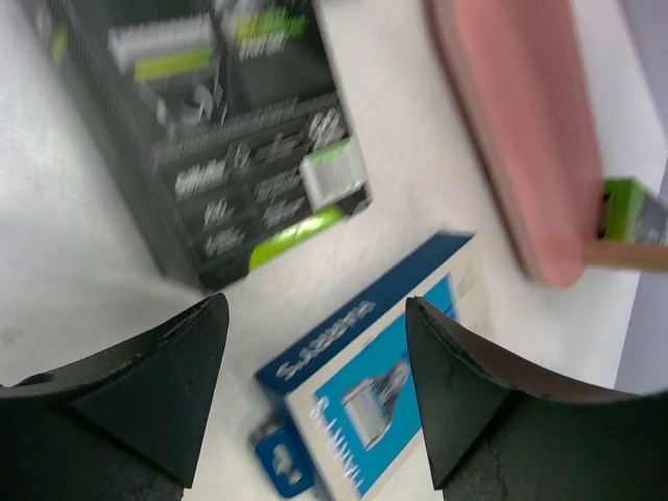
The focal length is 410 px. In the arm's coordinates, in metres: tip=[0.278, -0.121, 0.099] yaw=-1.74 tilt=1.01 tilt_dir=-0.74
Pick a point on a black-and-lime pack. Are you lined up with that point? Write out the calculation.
Black-and-lime pack: at (207, 99)
Going straight down, the gripper lands at: (215, 275)
Offset right in the picture ~ -0.028 m
Offset up in the picture ~ 0.073 m
Picture right, in the arm's axes = (cos(yaw), sin(yaw)) = (cos(-1.74), sin(-1.74)) = (-0.168, -0.986)
Picture up, in the arm's axes = (-sin(yaw), cos(yaw)) = (0.986, -0.168)
Move = offset right * picture right + offset up * picture up = -0.028 * (-0.168, -0.986) + 0.073 * (0.986, -0.168) = (0.077, 0.015) m
New position = tip + move = (0.278, -0.121) + (0.077, 0.015) = (0.355, -0.106) m
Distance to move = sqrt(0.077**2 + 0.015**2) = 0.078 m
Lined up (within 0.02 m)? 0.078 >= 0.02, so no
